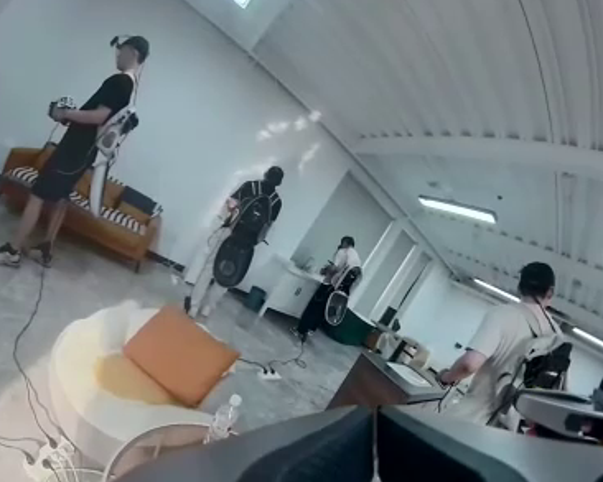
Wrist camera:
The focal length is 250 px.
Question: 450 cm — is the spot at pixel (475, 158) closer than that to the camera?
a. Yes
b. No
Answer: a.

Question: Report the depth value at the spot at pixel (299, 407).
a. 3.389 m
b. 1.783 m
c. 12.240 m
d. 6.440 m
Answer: b.

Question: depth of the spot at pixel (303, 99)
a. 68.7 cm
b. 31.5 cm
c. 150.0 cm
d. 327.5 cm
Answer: d.

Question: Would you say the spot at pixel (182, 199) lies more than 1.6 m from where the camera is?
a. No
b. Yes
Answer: b.

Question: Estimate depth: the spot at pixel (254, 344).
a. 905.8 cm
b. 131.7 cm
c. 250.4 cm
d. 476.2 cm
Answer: c.

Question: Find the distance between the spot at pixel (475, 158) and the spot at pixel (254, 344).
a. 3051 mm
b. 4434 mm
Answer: a.

